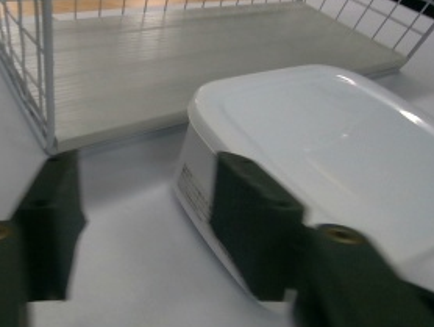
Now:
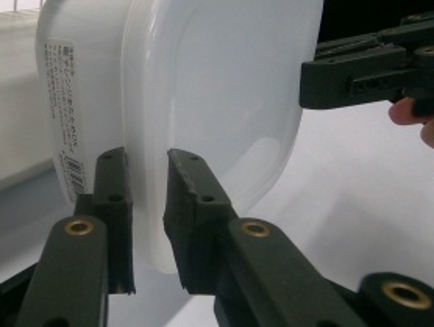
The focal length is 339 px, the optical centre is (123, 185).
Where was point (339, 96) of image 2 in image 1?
moved
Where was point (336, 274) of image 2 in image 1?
out of view
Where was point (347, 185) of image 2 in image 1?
out of view
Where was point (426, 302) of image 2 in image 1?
on the gripper
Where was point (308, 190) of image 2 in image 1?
out of view
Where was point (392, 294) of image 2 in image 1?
on the gripper
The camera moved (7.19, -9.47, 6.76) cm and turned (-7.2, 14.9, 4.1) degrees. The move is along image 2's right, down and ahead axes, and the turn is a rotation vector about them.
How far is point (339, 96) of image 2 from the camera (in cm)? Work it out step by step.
In image 1: it moved, so can't triangulate
Estimated depth ≈ 15.3 cm
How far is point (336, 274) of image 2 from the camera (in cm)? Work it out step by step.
In image 1: out of view, so can't triangulate
Estimated depth ≈ 23.5 cm
